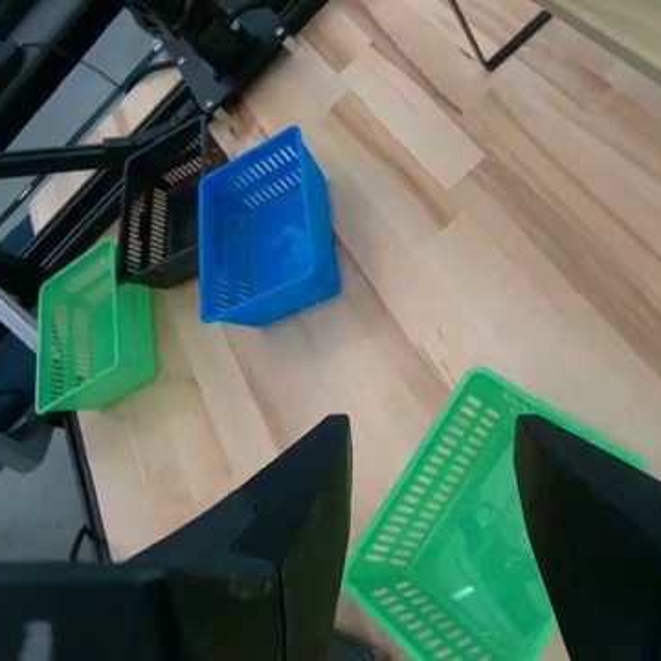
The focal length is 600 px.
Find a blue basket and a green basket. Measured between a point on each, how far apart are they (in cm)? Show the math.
Blue basket: at (268, 265), depth ≈ 54.6 cm
Green basket: at (98, 346), depth ≈ 62.2 cm
Offset in the image plane ≈ 20.8 cm
Depth offset = 62.2 - 54.6 = 7.6 cm
Distance = sqrt(offset in the image plane^2 + depth offset^2) = sqrt(20.8^2 + 7.6^2) = 22.1 cm
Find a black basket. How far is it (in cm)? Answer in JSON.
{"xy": [166, 168], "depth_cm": 65.6}
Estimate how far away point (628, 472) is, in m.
0.081
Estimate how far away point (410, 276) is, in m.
0.468
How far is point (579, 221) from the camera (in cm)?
41.3
